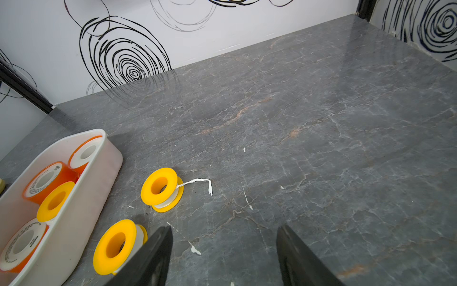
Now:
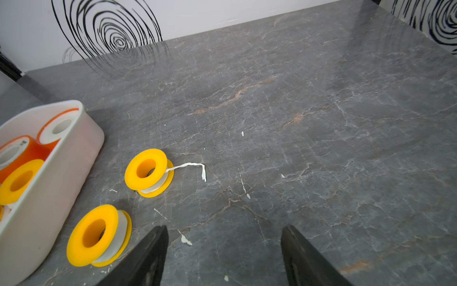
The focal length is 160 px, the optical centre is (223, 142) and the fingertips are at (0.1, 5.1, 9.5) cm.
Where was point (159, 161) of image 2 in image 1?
[170, 178]
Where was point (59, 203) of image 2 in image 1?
[86, 219]
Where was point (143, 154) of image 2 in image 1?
[156, 173]
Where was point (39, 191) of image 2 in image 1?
[71, 209]
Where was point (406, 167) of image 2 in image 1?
[398, 174]
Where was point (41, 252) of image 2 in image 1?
[71, 264]
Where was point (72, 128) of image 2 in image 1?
[97, 153]
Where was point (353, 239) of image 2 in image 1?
[350, 245]
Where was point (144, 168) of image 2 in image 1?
[157, 185]
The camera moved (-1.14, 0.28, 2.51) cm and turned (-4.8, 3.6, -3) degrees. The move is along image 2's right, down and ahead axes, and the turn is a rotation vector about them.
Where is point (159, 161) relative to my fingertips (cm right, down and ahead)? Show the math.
In image 1: (170, 178)
Lens distortion: small
Without the rotation = (170, 178) rotated by (4.8, -3.6, 3) degrees = (158, 162)
Disparity in x = 158 - 159 = -1 px, too small to triangulate
Estimated depth ≈ 21.5 cm
Right of the camera ≈ -8.6 cm
Down from the camera ≈ 2.4 cm
From the fingertips = (right, down, depth) - fingertips = (-8.6, 2.4, 21.5) - (0.1, 5.1, 9.5) = (-8.7, -2.7, 12.0) cm
Between the fingers? no
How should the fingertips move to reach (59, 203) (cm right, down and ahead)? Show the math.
In image 1: (86, 219)
Lens distortion: small
Without the rotation = (86, 219) rotated by (4.8, -3.6, 3) degrees = (69, 199)
Disparity in x = 69 - 59 = 10 px
Pixels from centre = 69 - 223 = -154 px
Depth = (focal length × move right - pixels from centre × move ahead) / disparity = (160 × (-1.14) - (-154) × 2.51) / 10 = (-182.4 - (-386.54)) / 10 = 204.14 / 10 = 20.4 cm
Right of the camera ≈ -21.0 cm
Down from the camera ≈ 7.3 cm
From the fingertips = (right, down, depth) - fingertips = (-21.0, 7.3, 20.4) - (0.1, 5.1, 9.5) = (-21.1, 2.2, 10.9) cm
Between the fingers? no
